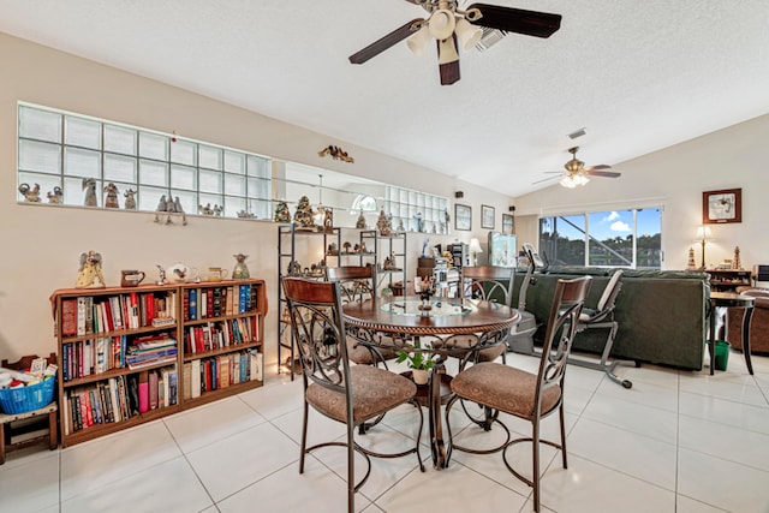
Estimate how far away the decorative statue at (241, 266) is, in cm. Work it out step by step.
Opposite edges: (240, 253), (240, 279)
Physical size ≈ 23.1 cm
Size in pixels = 279 - 253 = 26 px
Focal length ≈ 320 px
Depth = focal length · physical size / size in pixels = 320 · 23.1 / 26 = 284.3 cm
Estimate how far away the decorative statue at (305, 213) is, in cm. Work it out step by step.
Opposite edges: (303, 195), (305, 228)
Physical size ≈ 31.8 cm
Size in pixels = √((305 - 303)² + (228 - 195)²) = 33 px
Depth = focal length · physical size / size in pixels = 320 · 31.8 / 33 = 308.4 cm
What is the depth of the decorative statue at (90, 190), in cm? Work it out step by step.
Opposite edges: (88, 178), (90, 207)
Physical size ≈ 20.4 cm
Size in pixels = √((90 - 88)² + (207 - 178)²) = 29 px
Depth = focal length · physical size / size in pixels = 320 · 20.4 / 29 = 225.1 cm
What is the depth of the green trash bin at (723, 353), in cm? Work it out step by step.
Opposite edges: (723, 340), (719, 370)
Physical size ≈ 29.0 cm
Size in pixels = √((723 - 719)² + (370 - 340)²) = 30 px
Depth = focal length · physical size / size in pixels = 320 · 29.0 / 30 = 309.3 cm
